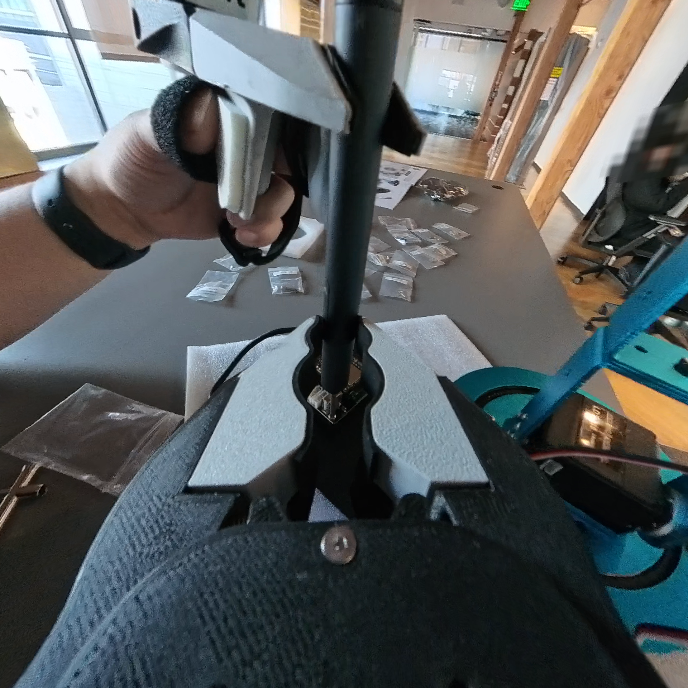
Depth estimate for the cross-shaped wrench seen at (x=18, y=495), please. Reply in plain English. From the lens, the cross-shaped wrench seen at (x=18, y=495) is about 0.167 m away.
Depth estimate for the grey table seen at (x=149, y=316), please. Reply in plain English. From the lens, the grey table seen at (x=149, y=316) is about 0.294 m away.
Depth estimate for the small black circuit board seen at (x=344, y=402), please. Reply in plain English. From the lens, the small black circuit board seen at (x=344, y=402) is about 0.205 m away.
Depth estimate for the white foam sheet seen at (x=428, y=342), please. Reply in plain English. From the lens, the white foam sheet seen at (x=428, y=342) is about 0.307 m away.
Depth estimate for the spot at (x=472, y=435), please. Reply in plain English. From the lens, the spot at (x=472, y=435) is about 0.075 m away.
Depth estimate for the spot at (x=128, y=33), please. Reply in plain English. From the lens, the spot at (x=128, y=33) is about 2.882 m away.
